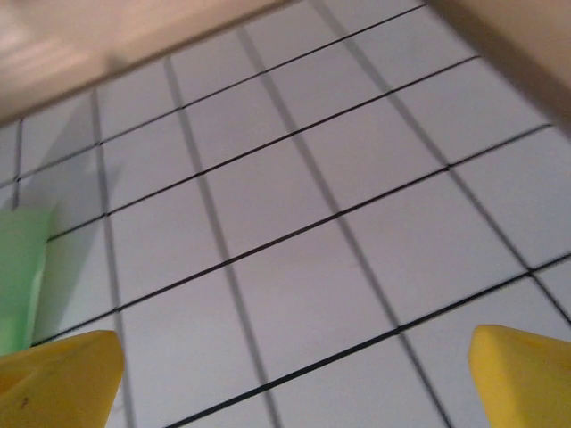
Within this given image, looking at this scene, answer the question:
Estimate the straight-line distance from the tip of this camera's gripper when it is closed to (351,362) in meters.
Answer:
0.165

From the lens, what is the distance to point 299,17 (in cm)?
42.9

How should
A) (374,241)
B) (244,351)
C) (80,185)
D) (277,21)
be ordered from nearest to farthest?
(244,351) → (374,241) → (80,185) → (277,21)

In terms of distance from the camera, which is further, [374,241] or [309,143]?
[309,143]

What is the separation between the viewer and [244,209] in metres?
0.313

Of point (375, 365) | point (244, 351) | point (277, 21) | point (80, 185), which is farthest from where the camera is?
point (277, 21)

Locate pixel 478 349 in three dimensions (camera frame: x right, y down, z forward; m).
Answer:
(0.049, 0.034, 0.089)

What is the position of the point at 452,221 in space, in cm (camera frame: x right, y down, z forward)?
(13.0, 0.3, 27.2)

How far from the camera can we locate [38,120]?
0.432 m

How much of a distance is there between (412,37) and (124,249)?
1.196 ft

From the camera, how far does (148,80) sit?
42.7cm

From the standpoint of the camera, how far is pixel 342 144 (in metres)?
0.327

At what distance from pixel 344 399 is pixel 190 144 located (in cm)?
27.2

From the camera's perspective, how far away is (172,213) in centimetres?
32.7

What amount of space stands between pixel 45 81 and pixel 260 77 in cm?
28.6

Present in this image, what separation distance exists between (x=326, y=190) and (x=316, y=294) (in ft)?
0.303

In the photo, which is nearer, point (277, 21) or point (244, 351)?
point (244, 351)

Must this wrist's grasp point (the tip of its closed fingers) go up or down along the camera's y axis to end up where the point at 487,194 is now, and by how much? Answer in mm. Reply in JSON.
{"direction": "up", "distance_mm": 53}

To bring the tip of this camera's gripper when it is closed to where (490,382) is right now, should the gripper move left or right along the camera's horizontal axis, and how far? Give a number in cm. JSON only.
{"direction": "right", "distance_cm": 4.7}

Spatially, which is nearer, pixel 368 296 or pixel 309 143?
pixel 368 296

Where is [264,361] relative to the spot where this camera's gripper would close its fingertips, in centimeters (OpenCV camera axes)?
(-1.7, 6.8, 15.7)

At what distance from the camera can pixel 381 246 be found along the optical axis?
0.273 meters

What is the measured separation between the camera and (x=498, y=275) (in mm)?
247

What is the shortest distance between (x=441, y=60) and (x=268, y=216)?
23.8cm

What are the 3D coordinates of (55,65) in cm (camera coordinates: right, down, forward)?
(-28.7, -19.1, 43.6)

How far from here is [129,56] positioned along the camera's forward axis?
457 millimetres

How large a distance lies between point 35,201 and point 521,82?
495 mm
